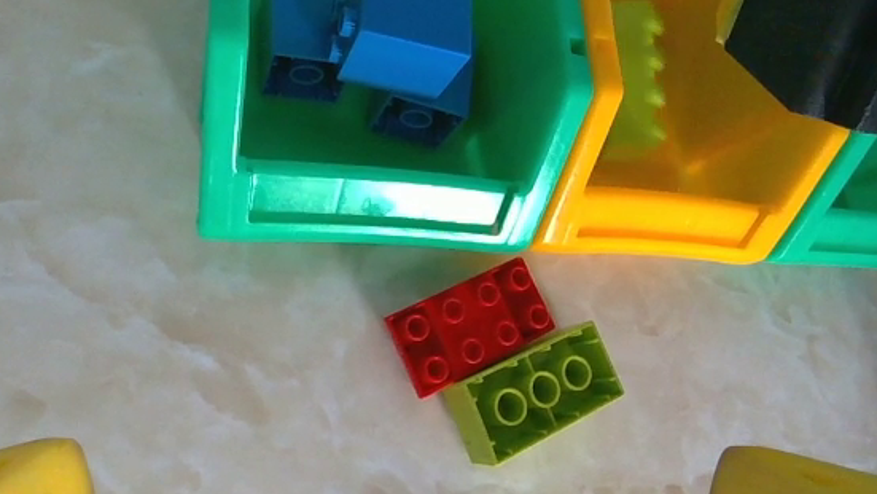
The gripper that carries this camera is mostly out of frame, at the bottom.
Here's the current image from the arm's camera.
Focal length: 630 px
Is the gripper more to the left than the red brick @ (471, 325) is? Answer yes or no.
Yes.

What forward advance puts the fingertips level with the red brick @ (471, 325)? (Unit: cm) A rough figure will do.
~13 cm.

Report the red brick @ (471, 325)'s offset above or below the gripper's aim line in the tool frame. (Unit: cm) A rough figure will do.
Down 6 cm.

